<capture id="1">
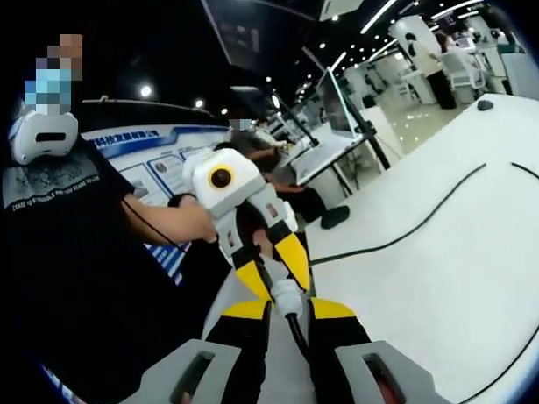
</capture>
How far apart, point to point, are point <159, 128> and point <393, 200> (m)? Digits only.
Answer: 2.76
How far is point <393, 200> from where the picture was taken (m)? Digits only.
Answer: 0.40
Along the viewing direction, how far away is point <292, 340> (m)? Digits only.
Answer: 0.26
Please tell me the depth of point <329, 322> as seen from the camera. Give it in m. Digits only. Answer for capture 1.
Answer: 0.07
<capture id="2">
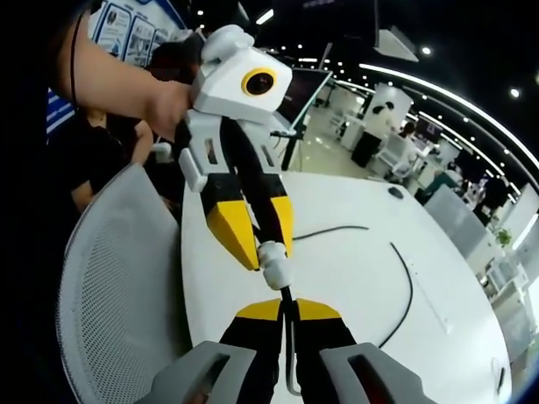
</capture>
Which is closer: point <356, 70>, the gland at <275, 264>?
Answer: gland at <275, 264>
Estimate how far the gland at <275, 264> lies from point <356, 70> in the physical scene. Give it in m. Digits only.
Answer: 6.34
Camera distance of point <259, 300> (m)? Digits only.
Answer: 0.28
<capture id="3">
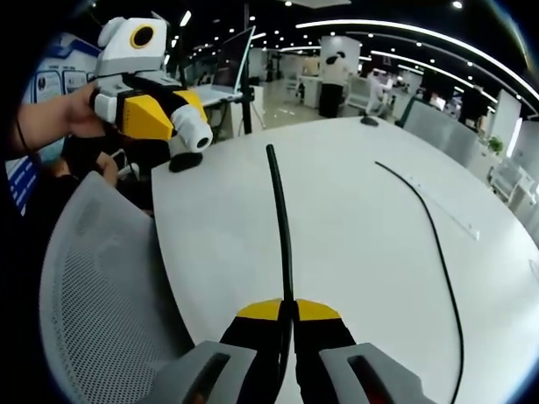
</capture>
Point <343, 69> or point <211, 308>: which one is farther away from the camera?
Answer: point <343, 69>
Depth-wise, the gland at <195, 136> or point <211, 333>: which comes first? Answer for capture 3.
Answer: gland at <195, 136>
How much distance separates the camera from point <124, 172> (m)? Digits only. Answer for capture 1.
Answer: 1.36
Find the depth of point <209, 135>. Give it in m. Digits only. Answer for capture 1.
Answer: 3.41
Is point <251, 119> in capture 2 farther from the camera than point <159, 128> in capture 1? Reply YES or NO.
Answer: NO
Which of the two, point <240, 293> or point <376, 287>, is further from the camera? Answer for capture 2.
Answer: point <376, 287>
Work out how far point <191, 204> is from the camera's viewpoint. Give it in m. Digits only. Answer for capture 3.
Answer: 0.35
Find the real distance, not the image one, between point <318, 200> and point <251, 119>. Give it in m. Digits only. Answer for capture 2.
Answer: 0.44
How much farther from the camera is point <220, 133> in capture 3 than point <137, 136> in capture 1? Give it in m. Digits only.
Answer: 0.65
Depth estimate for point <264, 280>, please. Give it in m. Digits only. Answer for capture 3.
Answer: 0.23
